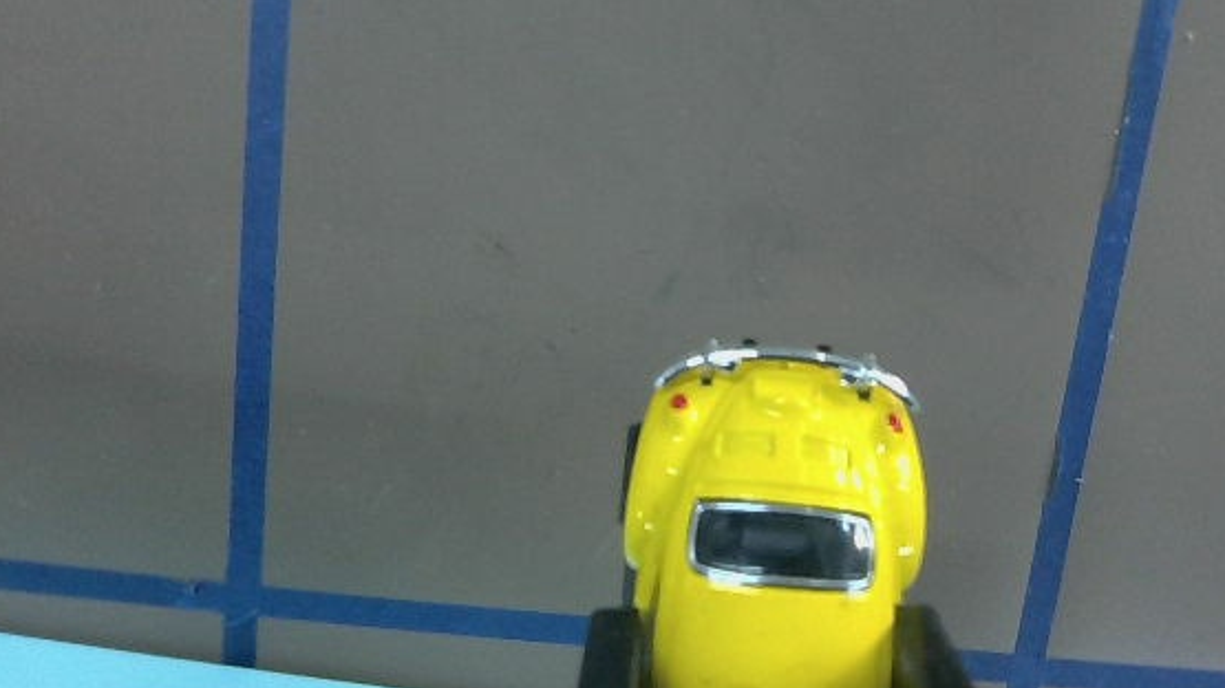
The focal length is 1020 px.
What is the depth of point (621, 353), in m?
0.29
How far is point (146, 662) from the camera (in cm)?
30.1
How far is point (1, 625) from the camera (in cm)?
30.2
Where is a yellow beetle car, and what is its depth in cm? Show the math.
Position in the image: (775, 497)
Edge pixels: (634, 586), (906, 586)
Apparent size = 906 - 634 = 272 px
True size ≈ 4.0 cm
Depth = focal length × true size / apparent size = 1020 × 4.0 / 272 = 15.0 cm
